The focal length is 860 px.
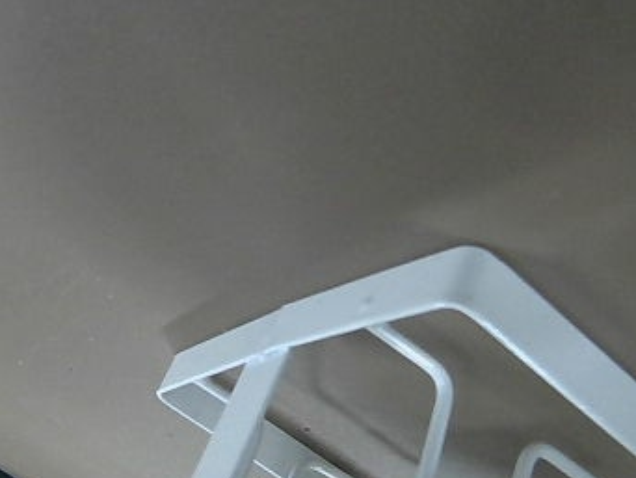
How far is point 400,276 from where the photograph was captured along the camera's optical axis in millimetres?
176

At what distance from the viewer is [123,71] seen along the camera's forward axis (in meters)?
0.163

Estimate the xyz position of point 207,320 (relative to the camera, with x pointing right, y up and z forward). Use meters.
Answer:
(-0.030, -0.022, 0.234)

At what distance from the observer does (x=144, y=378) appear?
289 millimetres

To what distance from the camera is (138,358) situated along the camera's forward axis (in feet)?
0.903

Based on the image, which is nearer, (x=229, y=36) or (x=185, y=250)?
(x=229, y=36)

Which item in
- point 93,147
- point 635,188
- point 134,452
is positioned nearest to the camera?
point 635,188

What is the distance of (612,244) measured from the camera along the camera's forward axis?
0.494 ft

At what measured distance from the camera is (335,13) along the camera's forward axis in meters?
0.133

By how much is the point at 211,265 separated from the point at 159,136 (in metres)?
0.044

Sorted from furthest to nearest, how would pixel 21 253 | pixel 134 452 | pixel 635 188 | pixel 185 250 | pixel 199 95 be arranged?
1. pixel 134 452
2. pixel 21 253
3. pixel 185 250
4. pixel 199 95
5. pixel 635 188

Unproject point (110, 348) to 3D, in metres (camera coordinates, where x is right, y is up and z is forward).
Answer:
(-0.068, -0.036, 0.279)

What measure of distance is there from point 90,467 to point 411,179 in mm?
316

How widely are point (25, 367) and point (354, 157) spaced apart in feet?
0.722

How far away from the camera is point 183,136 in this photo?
0.564 ft

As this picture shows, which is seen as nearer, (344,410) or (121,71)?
(121,71)

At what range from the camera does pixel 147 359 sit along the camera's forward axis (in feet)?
0.897

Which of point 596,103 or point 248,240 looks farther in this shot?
point 248,240

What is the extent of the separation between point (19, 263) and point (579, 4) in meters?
0.186

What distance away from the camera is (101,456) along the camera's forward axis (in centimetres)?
39.0

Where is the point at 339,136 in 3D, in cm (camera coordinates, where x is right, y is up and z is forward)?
(0.4, 1.8, 15.5)

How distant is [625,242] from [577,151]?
2.2 cm

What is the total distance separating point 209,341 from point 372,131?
0.112 meters
